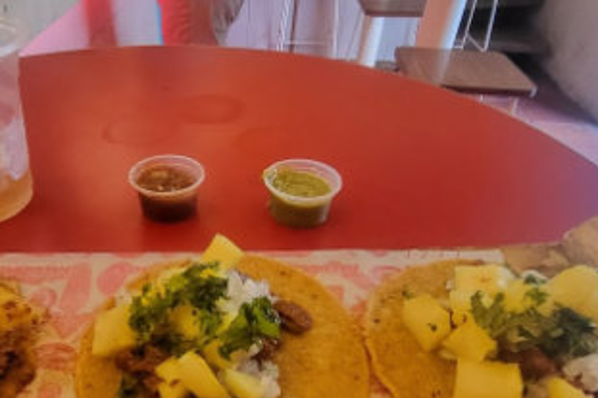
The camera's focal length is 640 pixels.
Along the viewing direction, how far away is the spot at pixel 579,300? Answer in cm. Number only.

26.2

Along the viewing direction, how far away is the taco with pineapple located at 222,375? Answer in cm. Number only.

25.4

Along the viewing direction, how far away is the small plastic cup of red salsa located at 168,185? Answer in cm. Number only.

35.6

Along the viewing direction, how far away is the small plastic cup of green salsa located at 300,191? Answer in cm. Number only.

35.5

Along the viewing direction, how far away is the spot at pixel 149,370? Answer in cm. Number only.

26.5

